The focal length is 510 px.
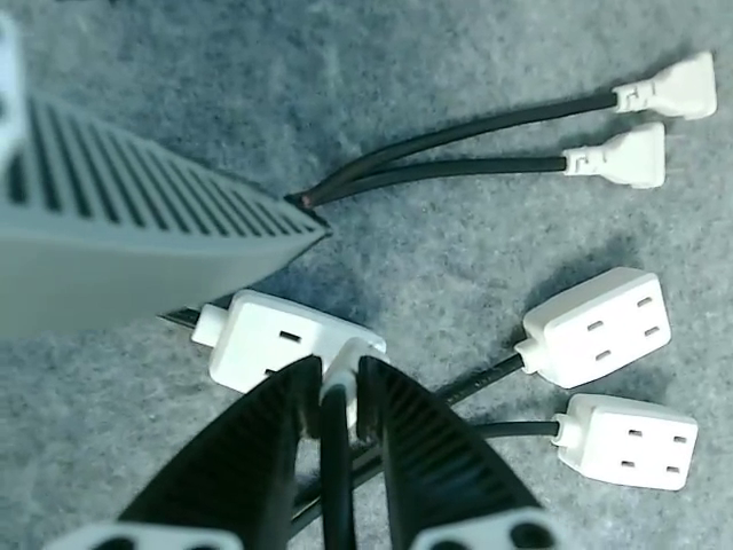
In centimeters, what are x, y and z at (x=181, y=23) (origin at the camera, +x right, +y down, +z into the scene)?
(-6.0, -7.6, 15.6)

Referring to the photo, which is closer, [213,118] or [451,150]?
[213,118]

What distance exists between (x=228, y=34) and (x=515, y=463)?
0.605 ft

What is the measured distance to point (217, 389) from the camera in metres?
0.169

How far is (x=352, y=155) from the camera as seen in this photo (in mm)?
174

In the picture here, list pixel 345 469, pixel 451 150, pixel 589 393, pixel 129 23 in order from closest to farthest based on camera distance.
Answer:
pixel 345 469 < pixel 129 23 < pixel 451 150 < pixel 589 393

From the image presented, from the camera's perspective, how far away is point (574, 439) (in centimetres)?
19.7

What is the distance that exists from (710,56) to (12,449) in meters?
0.277

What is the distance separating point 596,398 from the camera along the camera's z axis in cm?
20.2

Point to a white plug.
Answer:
[345,358]

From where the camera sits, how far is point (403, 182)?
7.08 inches

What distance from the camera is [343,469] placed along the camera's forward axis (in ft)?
0.338

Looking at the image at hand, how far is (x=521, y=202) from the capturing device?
0.632 feet

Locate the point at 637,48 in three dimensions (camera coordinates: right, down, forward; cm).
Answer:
(9.8, -8.7, 19.9)

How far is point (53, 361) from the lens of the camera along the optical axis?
0.155 meters

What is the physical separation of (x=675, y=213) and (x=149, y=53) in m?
0.202

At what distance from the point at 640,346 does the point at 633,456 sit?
0.042 metres

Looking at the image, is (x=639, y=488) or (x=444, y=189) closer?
(x=444, y=189)
